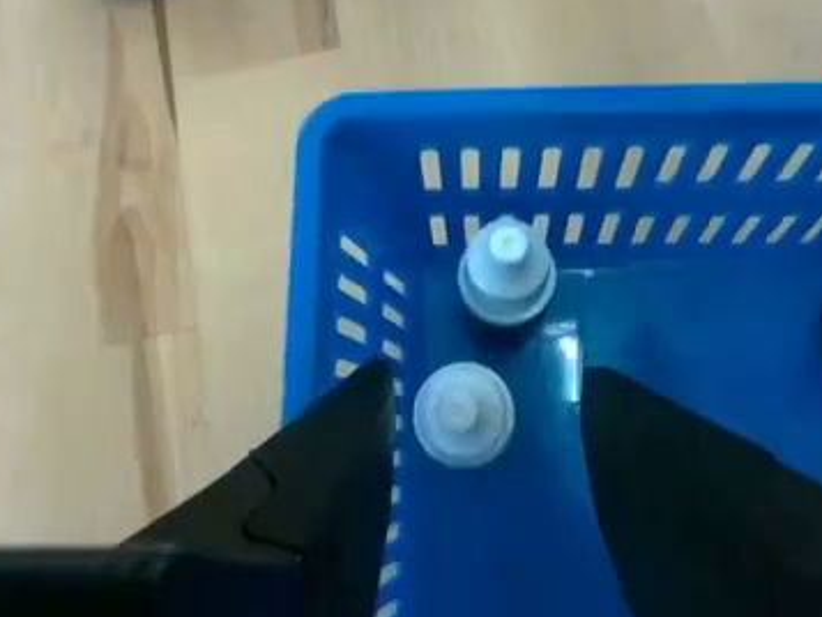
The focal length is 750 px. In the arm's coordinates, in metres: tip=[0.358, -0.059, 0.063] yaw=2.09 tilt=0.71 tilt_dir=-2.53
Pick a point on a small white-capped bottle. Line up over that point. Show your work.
Small white-capped bottle: pixel (510, 272)
Spot straight below the gripper: (489, 407)
Gap right in the picture ≈ 0.004 m
Gap up in the picture ≈ 0.021 m
Picture right, in the arm's axes = (cos(yaw), sin(yaw)) = (cos(2.09), sin(2.09)) = (-0.496, 0.868)
Picture up, in the arm's axes = (-sin(yaw), cos(yaw)) = (-0.868, -0.496)
Move = gap right × picture right + gap up × picture up = 0.004 × (-0.496, 0.868) + 0.021 × (-0.868, -0.496) = (-0.020, -0.007) m
Goal = tip + move = (0.358, -0.059) + (-0.020, -0.007) = (0.338, -0.066) m
Length of the move = √((-0.020)² + (-0.007)²) = 0.021 m
Lined up before the move (within 0.02 m)? 0.021 ≥ 0.02, so no
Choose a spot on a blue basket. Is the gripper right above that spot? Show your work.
Blue basket: pixel (719, 199)
Spot straight below the gripper: (489, 407)
Gap right in the picture ≈ 0.044 m
Gap up in the picture ≈ 0.039 m
Picture right, in the arm's axes = (cos(yaw), sin(yaw)) = (cos(2.09), sin(2.09)) = (-0.496, 0.868)
Picture up, in the arm's axes = (-sin(yaw), cos(yaw)) = (-0.868, -0.496)
Move = gap right × picture right + gap up × picture up = 0.044 × (-0.496, 0.868) + 0.039 × (-0.868, -0.496) = (-0.056, 0.019) m
Goal = tip + move = (0.358, -0.059) + (-0.056, 0.019) = (0.302, -0.040) m
Length of the move = √((-0.056)² + 0.019²) = 0.059 m
Lined up (within 0.02 m)? 0.059 ≥ 0.02, so no
